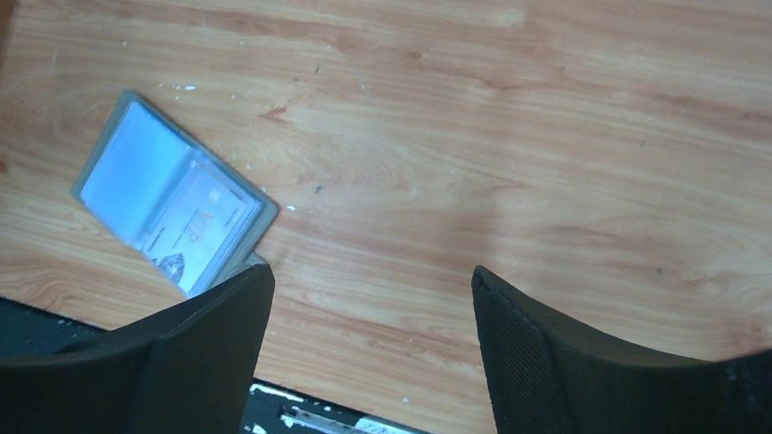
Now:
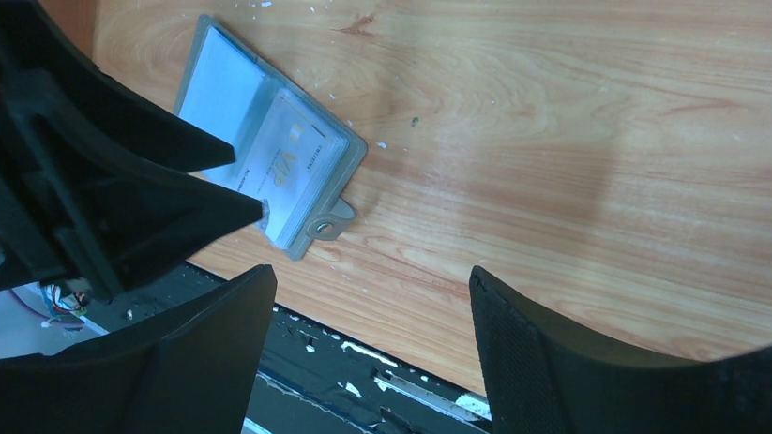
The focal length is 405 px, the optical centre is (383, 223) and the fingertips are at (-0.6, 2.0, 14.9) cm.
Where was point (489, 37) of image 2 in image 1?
[374, 131]
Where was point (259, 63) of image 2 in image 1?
[181, 135]
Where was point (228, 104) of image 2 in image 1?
[147, 169]
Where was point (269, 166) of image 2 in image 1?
[186, 224]
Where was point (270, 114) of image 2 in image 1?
[188, 179]
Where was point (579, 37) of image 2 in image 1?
[434, 136]
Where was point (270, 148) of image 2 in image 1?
[188, 208]
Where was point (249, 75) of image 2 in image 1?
[170, 144]
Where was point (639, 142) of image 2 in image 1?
[476, 208]
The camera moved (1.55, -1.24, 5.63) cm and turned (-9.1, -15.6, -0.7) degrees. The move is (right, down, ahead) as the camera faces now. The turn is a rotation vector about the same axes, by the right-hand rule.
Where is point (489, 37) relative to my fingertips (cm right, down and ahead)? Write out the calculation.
Same point in image 1: (374, 131)
Lens distortion: small, but the shift is too small to rely on once the turn is undone
Depth ≈ 20.8 cm
Right of the camera ≈ 5.5 cm
Down from the camera ≈ -9.7 cm
Offset = (right, down, depth) - fingertips = (5.5, -9.7, 20.8) - (-0.6, 2.0, 14.9) = (6.1, -11.7, 5.9) cm
Would closing now pinch that exact spot? no
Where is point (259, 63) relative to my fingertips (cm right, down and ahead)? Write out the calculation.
Same point in image 1: (181, 135)
Lens distortion: small
With the camera's turn undone = (181, 135) rotated by (9.1, 15.6, 0.7) degrees = (301, 74)
Shift in x = 301 - 259 = 42 px
Pixels from centre = 301 - 383 = -82 px
Depth = (focal length · move right - pixels from centre · move ahead) / shift = (405 · 1.55 - (-82) · 5.63) / 42 = (627.75 - (-461.66)) / 42 = 1089.41 / 42 = 25.9 cm
Right of the camera = (x - centre x) · depth / focal length = (259 - 383) · 25.9 / 405 = -7.9 cm
Down from the camera = (y - centre y) · depth / focal length = (63 - 223) · 25.9 / 405 = -10.2 cm
Offset = (right, down, depth) - fingertips = (-7.9, -10.2, 25.9) - (-0.6, 2.0, 14.9) = (-7.3, -12.2, 11.0) cm
Would closing now pinch that exact spot? no
